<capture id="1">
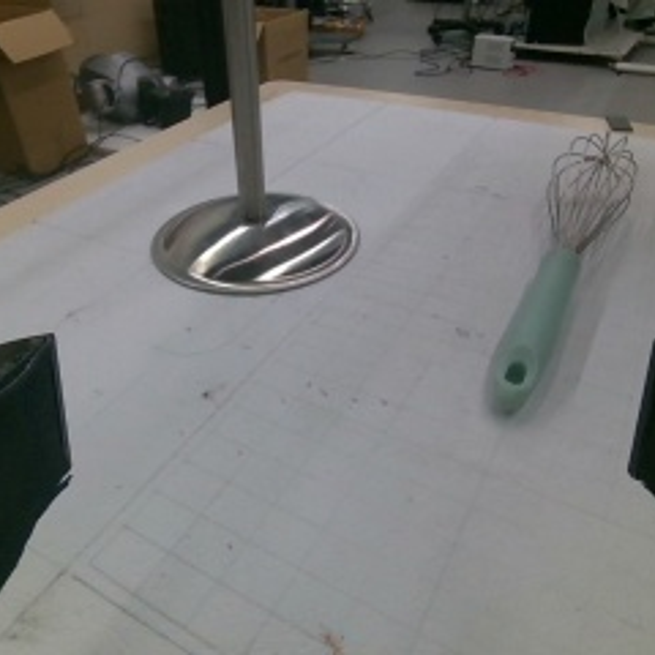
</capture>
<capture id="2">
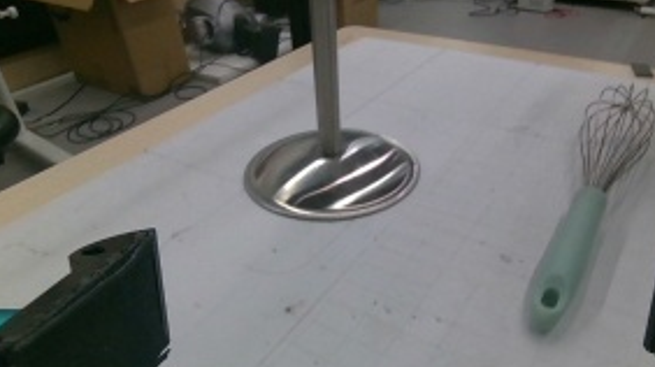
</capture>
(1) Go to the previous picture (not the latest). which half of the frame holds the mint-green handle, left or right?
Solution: right
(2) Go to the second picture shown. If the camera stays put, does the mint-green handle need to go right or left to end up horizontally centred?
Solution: left
